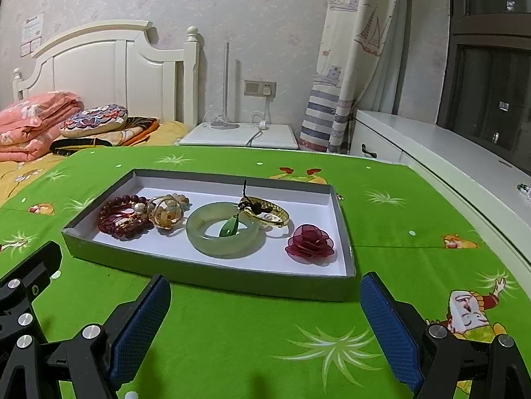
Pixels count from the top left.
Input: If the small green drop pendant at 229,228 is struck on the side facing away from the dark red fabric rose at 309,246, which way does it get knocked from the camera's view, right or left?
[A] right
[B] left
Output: A
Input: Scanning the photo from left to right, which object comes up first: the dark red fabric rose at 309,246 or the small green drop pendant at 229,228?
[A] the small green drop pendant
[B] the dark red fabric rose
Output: A
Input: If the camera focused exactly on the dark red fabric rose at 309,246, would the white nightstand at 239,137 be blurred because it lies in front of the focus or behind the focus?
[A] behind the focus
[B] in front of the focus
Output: A
